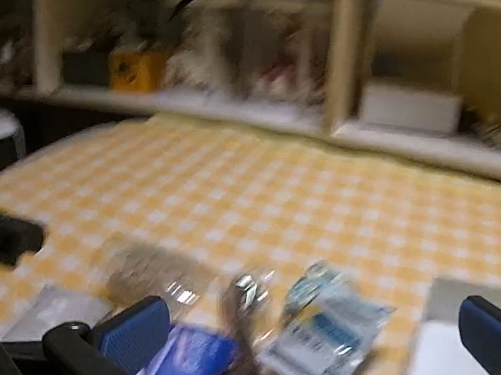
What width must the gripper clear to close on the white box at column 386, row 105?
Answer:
Roughly 2.9 in.
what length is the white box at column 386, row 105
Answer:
Roughly 7.2 in.
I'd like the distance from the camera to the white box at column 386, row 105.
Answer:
The white box at column 386, row 105 sits about 30.9 in away.
